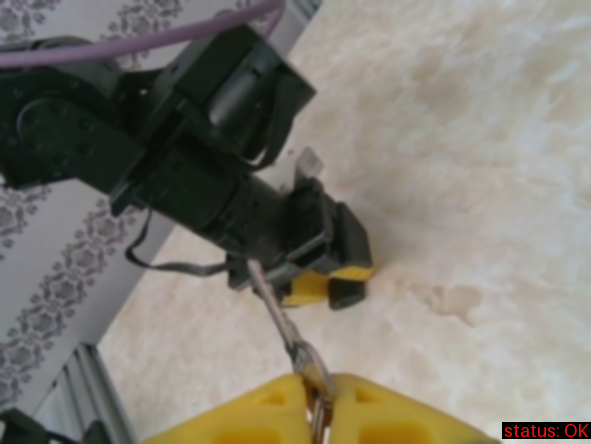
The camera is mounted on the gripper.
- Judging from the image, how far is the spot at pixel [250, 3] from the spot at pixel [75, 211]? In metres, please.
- 0.469 m.
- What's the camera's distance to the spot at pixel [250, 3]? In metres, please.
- 0.806 m.
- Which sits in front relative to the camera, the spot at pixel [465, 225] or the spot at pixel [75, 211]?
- The spot at pixel [465, 225].
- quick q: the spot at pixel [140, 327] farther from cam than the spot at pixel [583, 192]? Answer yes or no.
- Yes.
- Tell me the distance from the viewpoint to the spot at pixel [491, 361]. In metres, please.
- 0.272 m.
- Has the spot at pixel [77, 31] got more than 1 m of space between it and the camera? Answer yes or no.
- No.
